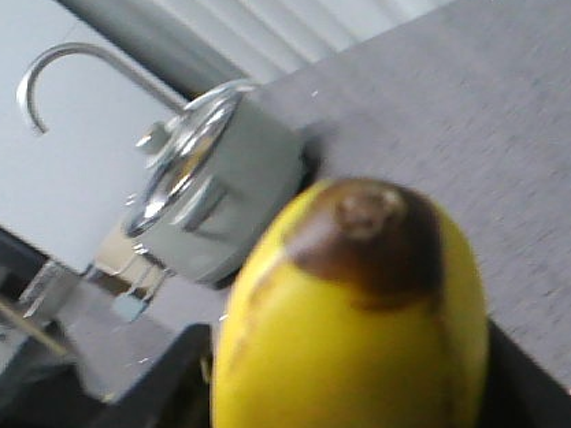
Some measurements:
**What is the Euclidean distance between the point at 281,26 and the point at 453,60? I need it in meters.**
0.465 metres

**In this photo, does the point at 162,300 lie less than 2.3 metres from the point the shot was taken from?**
yep

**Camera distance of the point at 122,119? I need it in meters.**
1.795 metres

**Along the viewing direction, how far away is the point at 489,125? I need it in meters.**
0.599 metres

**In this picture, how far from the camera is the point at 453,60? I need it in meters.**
0.733 metres

